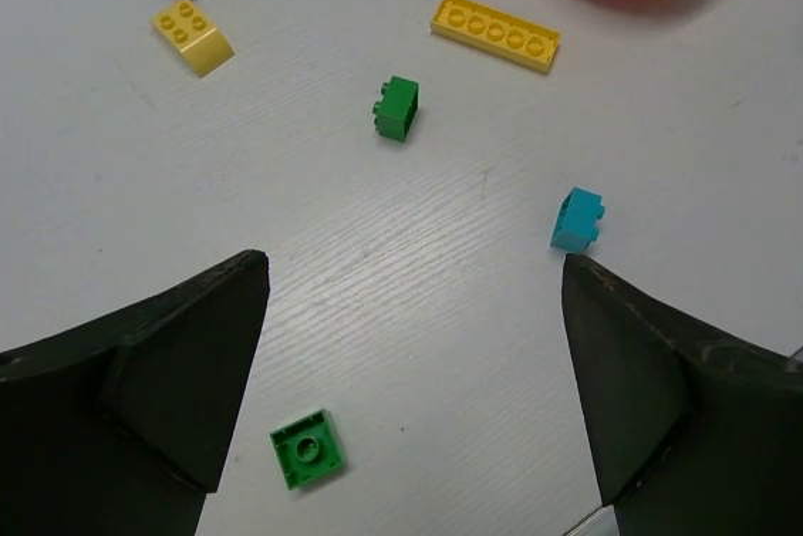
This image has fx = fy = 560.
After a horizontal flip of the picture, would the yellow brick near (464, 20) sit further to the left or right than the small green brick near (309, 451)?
left
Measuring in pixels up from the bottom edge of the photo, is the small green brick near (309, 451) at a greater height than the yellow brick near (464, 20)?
no
